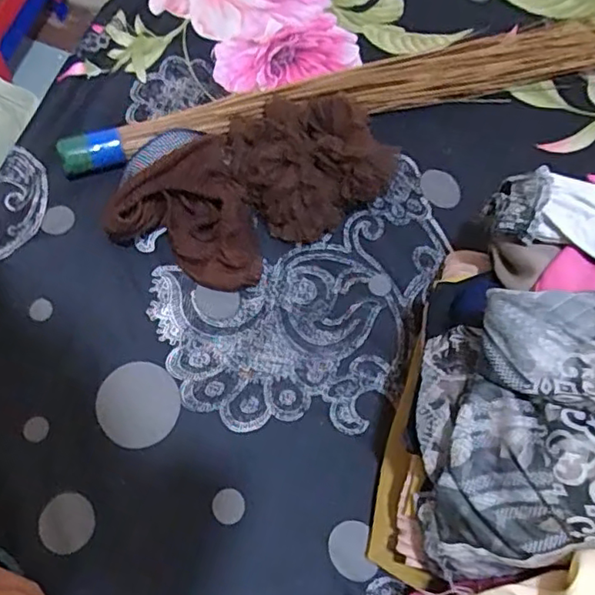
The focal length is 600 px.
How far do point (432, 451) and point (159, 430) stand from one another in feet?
0.77

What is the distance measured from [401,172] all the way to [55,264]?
36.8 cm

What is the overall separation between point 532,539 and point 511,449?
53 mm

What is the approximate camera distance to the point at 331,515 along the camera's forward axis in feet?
1.59

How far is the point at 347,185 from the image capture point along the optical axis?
0.58 meters

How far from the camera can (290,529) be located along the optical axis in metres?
0.48

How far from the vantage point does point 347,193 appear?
580 millimetres

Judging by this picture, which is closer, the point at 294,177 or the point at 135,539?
the point at 135,539

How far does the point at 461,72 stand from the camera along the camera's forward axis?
687mm

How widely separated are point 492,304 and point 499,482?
10.2 cm

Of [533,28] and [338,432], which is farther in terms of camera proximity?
[533,28]

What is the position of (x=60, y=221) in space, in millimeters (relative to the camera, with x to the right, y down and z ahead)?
(-237, -75, 582)

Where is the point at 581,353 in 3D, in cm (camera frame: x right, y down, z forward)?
(15.3, 3.1, 33.6)

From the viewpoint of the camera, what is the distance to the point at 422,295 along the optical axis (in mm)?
593

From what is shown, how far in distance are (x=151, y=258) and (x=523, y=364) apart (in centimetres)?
36.6

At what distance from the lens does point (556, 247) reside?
0.44m

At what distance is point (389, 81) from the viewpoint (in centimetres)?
65.6

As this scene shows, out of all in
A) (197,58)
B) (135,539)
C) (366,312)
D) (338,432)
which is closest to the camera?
(135,539)

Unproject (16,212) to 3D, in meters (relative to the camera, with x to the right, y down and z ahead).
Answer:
(-0.288, -0.086, 0.594)

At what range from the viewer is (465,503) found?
1.162 ft

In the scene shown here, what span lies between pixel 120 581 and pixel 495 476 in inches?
11.57

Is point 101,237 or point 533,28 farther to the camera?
point 533,28

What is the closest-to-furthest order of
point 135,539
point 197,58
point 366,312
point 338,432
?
1. point 135,539
2. point 338,432
3. point 366,312
4. point 197,58
